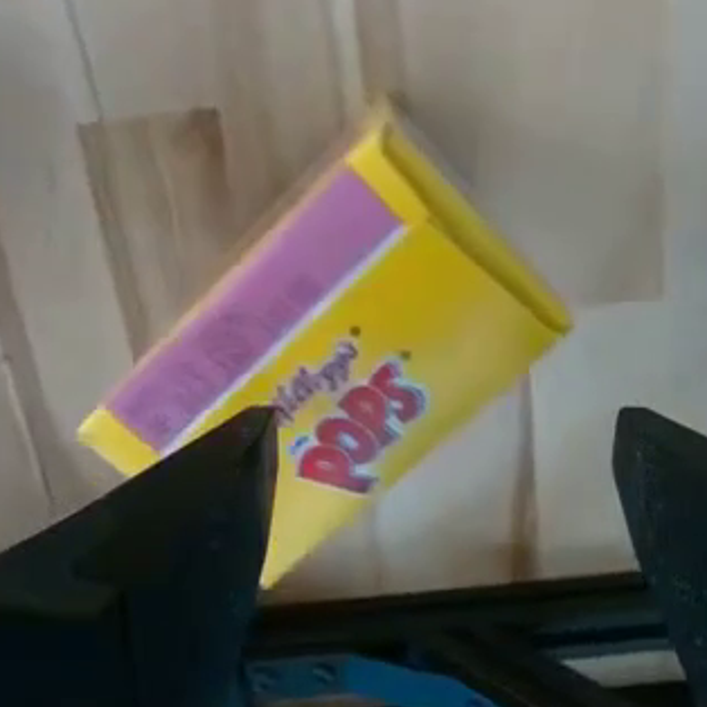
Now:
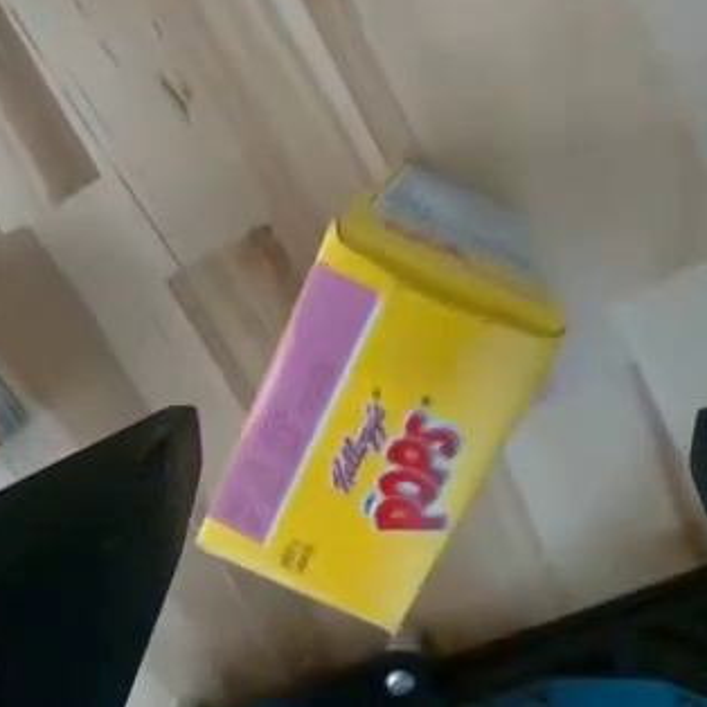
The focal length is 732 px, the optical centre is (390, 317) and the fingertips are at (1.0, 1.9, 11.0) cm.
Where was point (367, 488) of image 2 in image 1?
[303, 428]
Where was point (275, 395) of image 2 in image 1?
[235, 297]
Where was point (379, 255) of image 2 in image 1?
[418, 182]
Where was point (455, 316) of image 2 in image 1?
[475, 275]
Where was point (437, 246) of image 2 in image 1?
[462, 195]
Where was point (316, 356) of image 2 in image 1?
[302, 270]
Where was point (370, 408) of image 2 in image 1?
[341, 344]
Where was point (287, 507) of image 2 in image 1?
[202, 422]
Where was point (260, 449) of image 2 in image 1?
[195, 349]
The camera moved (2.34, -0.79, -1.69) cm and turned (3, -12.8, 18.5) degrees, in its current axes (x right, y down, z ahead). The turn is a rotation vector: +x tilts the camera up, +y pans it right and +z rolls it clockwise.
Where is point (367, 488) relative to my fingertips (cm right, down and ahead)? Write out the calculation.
In image 1: (303, 428)
Lens distortion: small
Corrected for the turn = (303, 428) rotated by (-3, 12.8, -18.5) degrees = (511, 463)
Parallax in x = 511 - 367 = 144 px
Pixels from centre = 511 - 390 = 121 px
Depth = (focal length * move right - pixels from centre * move ahead) / parallax = (732 * 2.34 - 121 * (-1.69)) / 144 = (1712.88 - (-204.49)) / 144 = 1917.37 / 144 = 13.3 cm
Right of the camera = (x - centre x) * depth / focal length = (367 - 390) * 13.3 / 732 = -0.4 cm
Down from the camera = (y - centre y) * depth / focal length = (488 - 317) * 13.3 / 732 = 3.1 cm
Offset = (right, down, depth) - fingertips = (-0.4, 3.1, 13.3) - (1.0, 1.9, 11.0) = (-1.4, 1.2, 2.3) cm
Would the fingertips close on that exact spot? no
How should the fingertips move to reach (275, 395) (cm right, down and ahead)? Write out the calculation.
In image 1: (235, 297)
Lens distortion: small
Corrected for the turn = (235, 297) rotated by (-3, 12.8, -18.5) degrees = (406, 358)
Parallax in x = 406 - 275 = 131 px
Pixels from centre = 406 - 390 = 16 px
Depth = (focal length * move right - pixels from centre * move ahead) / parallax = (732 * 2.34 - 16 * (-1.69)) / 131 = (1712.88 - (-27.04)) / 131 = 1739.92 / 131 = 13.3 cm
Right of the camera = (x - centre x) * depth / focal length = (275 - 390) * 13.3 / 732 = -2.1 cm
Down from the camera = (y - centre y) * depth / focal length = (395 - 317) * 13.3 / 732 = 1.4 cm
Offset = (right, down, depth) - fingertips = (-2.1, 1.4, 13.3) - (1.0, 1.9, 11.0) = (-3.1, -0.5, 2.3) cm
Would the fingertips close on that exact spot? no
